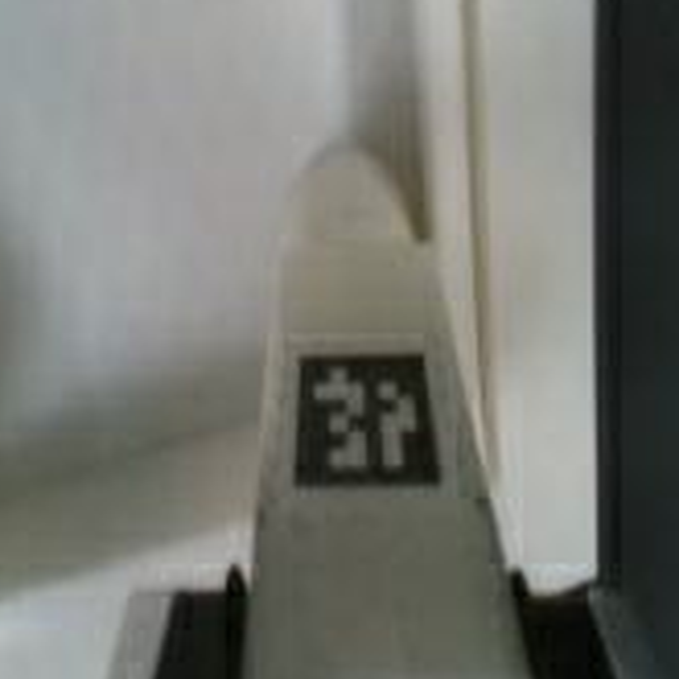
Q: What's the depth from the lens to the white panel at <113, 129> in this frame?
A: 5.9 inches
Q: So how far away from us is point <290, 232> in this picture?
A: 5.9 inches
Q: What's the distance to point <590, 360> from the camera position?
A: 5.4 inches
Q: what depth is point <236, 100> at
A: 5.9 inches
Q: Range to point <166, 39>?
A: 5.7 inches
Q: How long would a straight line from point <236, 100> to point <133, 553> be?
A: 2.5 inches
